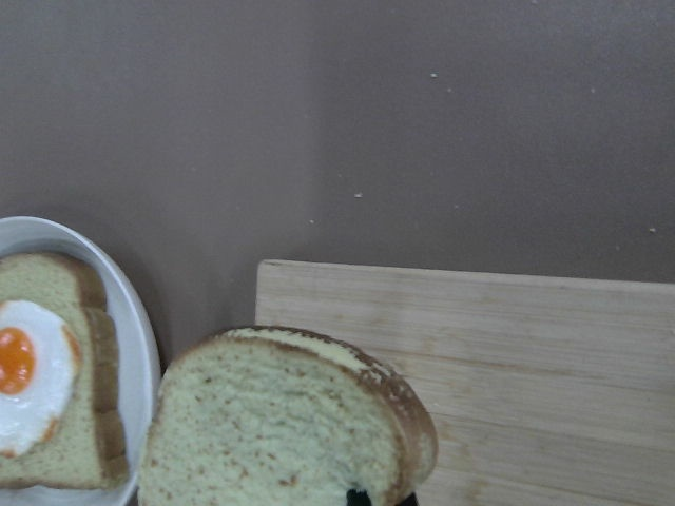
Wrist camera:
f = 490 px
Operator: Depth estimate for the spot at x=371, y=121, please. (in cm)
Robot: 25.6 cm
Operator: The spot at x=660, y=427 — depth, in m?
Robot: 0.194 m
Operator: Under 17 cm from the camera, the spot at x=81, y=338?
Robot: No
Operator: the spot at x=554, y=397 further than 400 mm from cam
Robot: No
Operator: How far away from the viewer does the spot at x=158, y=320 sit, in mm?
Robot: 295 mm
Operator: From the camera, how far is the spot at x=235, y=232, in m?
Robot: 0.281 m
